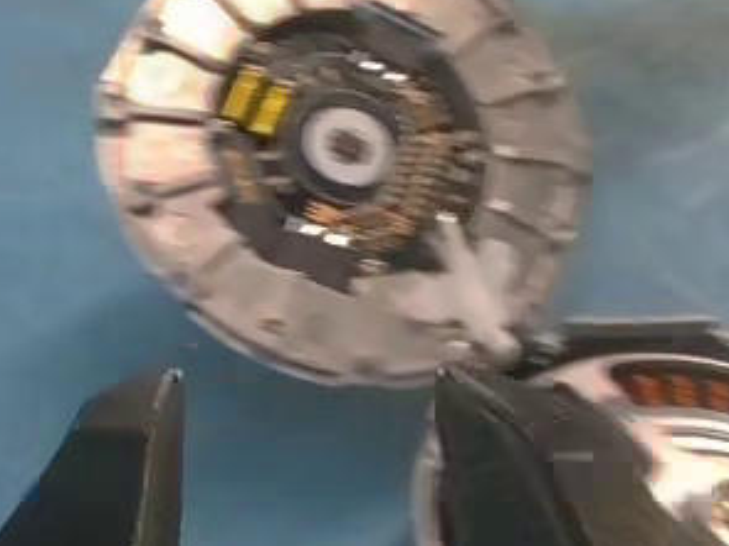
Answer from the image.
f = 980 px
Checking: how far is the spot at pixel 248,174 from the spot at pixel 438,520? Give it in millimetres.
72 millimetres
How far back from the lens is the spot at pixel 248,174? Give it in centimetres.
18.2 centimetres
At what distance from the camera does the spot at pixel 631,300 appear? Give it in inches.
9.8 inches
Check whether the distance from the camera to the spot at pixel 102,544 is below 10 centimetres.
yes
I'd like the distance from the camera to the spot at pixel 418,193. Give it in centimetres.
18.8 centimetres
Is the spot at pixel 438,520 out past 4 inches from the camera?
yes
